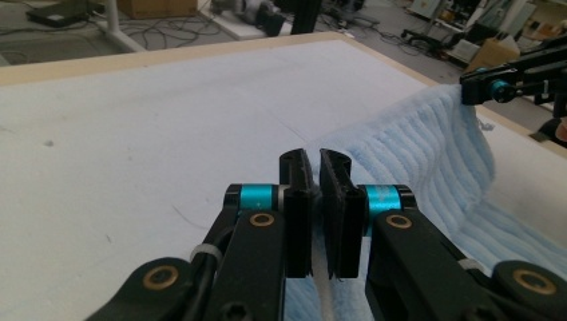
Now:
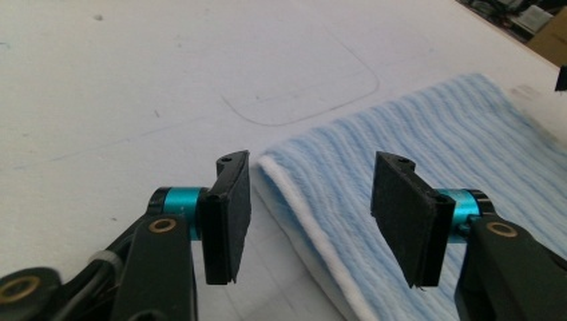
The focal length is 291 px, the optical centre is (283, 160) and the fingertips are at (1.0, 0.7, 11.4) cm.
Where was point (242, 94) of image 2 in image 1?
[192, 199]
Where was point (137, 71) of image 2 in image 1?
[87, 195]
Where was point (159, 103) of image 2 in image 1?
[110, 226]
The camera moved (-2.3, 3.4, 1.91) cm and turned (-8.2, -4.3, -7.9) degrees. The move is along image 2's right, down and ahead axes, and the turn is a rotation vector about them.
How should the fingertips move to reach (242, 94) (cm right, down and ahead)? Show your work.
Same point in image 1: (192, 199)
Lens distortion: small
Without the rotation = (192, 199) rotated by (8.2, 4.3, 7.9) degrees = (214, 146)
Parallax in y = 146 - 94 = 52 px
Pixels from centre = 146 - 160 = -14 px
Depth = (focal length * move down - pixels from centre * move ahead) / parallax = (291 * 3.4 - (-14) * 1.91) / 52 = (989.4 - (-26.74)) / 52 = 1016.14 / 52 = 19.5 cm
Right of the camera = (x - centre x) * depth / focal length = (242 - 283) * 19.5 / 291 = -2.7 cm
Down from the camera = (y - centre y) * depth / focal length = (94 - 160) * 19.5 / 291 = -4.4 cm
Offset = (right, down, depth) - fingertips = (-2.7, -4.4, 19.5) - (1.0, 0.7, 11.4) = (-3.7, -5.1, 8.1) cm
Between the fingers? no
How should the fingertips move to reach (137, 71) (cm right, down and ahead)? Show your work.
Same point in image 1: (87, 195)
Lens distortion: small
Without the rotation = (87, 195) rotated by (8.2, 4.3, 7.9) degrees = (117, 128)
Parallax in y = 128 - 71 = 57 px
Pixels from centre = 128 - 160 = -32 px
Depth = (focal length * move down - pixels from centre * move ahead) / parallax = (291 * 3.4 - (-32) * 1.91) / 57 = (989.4 - (-61.12)) / 57 = 1050.52 / 57 = 18.4 cm
Right of the camera = (x - centre x) * depth / focal length = (137 - 283) * 18.4 / 291 = -9.2 cm
Down from the camera = (y - centre y) * depth / focal length = (71 - 160) * 18.4 / 291 = -5.6 cm
Offset = (right, down, depth) - fingertips = (-9.2, -5.6, 18.4) - (1.0, 0.7, 11.4) = (-10.2, -6.3, 7.0) cm
Between the fingers? no
